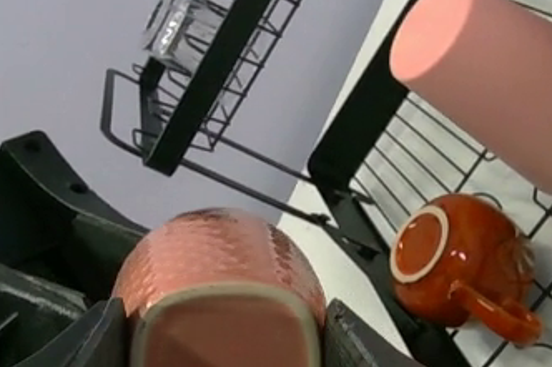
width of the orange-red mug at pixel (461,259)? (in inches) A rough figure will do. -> About 3 inches, judging by the image.
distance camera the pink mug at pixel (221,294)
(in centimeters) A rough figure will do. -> I'd estimate 14 centimeters.
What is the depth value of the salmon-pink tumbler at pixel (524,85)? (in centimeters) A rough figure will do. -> Depth: 33 centimeters.
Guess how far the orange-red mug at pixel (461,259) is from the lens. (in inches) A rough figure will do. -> It's 14 inches away.
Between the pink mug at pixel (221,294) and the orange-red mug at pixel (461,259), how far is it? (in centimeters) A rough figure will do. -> Around 26 centimeters.
